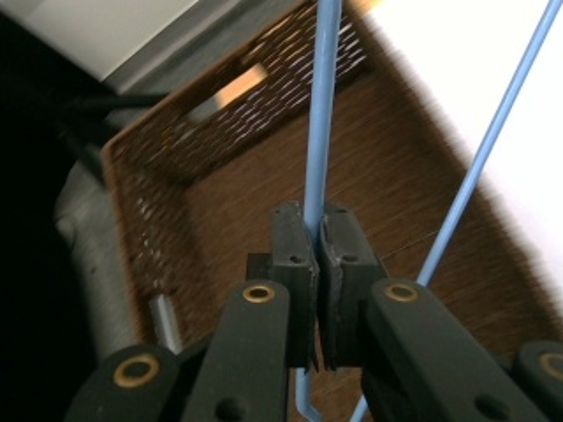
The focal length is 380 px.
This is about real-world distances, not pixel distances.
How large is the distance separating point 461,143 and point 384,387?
314 mm

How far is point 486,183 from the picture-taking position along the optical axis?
32.1 cm

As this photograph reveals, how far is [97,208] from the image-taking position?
1.38 m

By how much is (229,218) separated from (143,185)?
3.78 inches

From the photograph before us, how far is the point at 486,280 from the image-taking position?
0.30m

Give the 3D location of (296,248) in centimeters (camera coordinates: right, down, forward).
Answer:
(0.3, 0.8, 8.6)

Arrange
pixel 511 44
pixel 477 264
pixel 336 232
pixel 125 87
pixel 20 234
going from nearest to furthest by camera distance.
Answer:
pixel 336 232 → pixel 477 264 → pixel 511 44 → pixel 20 234 → pixel 125 87

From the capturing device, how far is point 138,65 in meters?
1.44

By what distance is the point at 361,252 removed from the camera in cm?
8.3

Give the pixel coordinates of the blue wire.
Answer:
[319, 132]

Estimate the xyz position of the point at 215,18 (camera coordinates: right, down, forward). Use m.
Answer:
(-0.245, -0.712, 1.398)

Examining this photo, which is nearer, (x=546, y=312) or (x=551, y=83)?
(x=546, y=312)

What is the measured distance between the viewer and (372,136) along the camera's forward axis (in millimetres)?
374

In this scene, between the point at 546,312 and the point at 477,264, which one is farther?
the point at 477,264

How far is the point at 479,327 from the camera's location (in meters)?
0.30

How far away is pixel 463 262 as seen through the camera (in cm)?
31.2

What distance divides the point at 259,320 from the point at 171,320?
0.30 meters

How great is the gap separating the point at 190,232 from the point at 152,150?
3.87 inches

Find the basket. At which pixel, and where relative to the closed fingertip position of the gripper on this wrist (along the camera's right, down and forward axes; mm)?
(187, 176), offset (-114, -47, 319)
